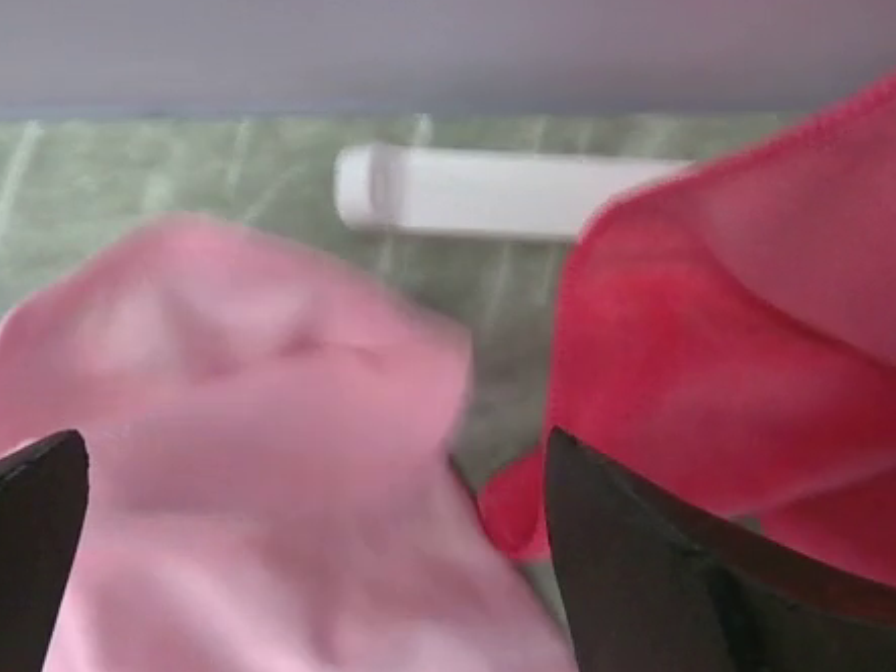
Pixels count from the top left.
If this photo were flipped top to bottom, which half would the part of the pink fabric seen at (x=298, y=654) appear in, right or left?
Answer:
Left.
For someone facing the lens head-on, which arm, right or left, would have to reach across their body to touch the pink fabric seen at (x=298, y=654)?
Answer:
Left.
